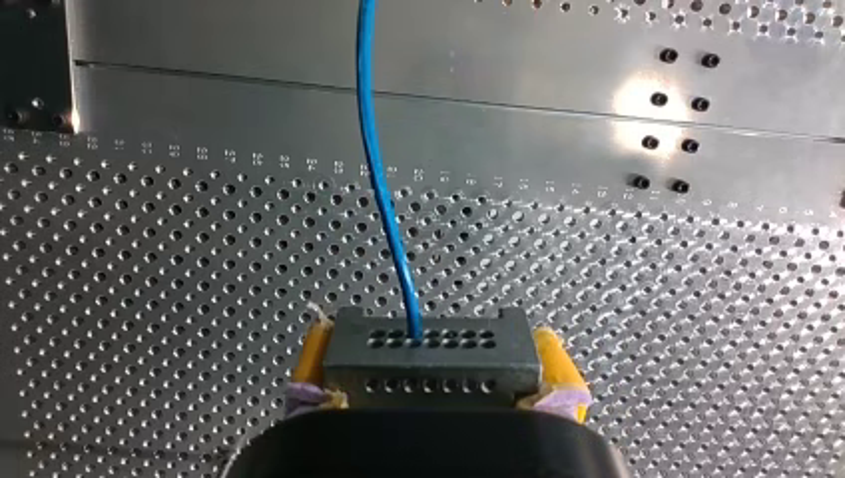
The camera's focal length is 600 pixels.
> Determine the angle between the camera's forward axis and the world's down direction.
15 deg
